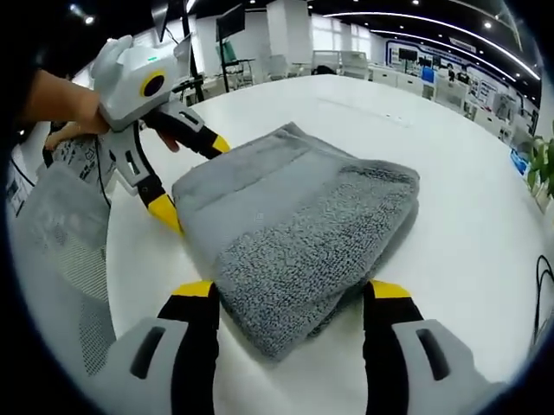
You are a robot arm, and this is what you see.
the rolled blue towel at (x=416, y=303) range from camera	not found
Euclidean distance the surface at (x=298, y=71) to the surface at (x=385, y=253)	3.892 m
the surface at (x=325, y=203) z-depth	0.132 m
